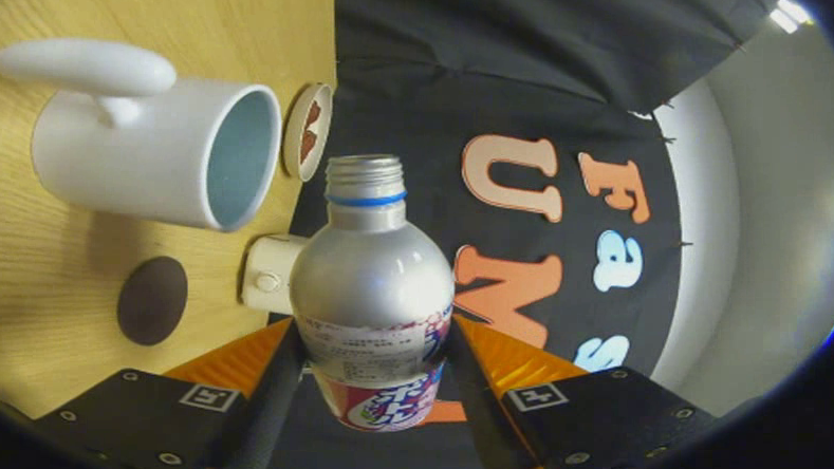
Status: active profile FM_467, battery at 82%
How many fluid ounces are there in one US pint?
16 fluid ounces

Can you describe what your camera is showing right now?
My gripper is around a silver bottle with a colorful printed label and an open, threaded neck. To the left is a light wooden surface with a white mug, a dark round piece and a small shallow dish. Behind the bottle is a black cloth with orange and light blue letters on it.

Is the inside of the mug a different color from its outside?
Yes, the inside is a bluish green while the outside is white.

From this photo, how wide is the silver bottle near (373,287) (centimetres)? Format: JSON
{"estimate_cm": 5.9}

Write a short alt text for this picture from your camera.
A robot gripper around an uncapped bottle, with a mug on a wooden surface and decorative letters on black fabric nearby.

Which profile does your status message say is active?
FM_467

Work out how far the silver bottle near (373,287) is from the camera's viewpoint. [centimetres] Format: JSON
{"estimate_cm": 10.6}

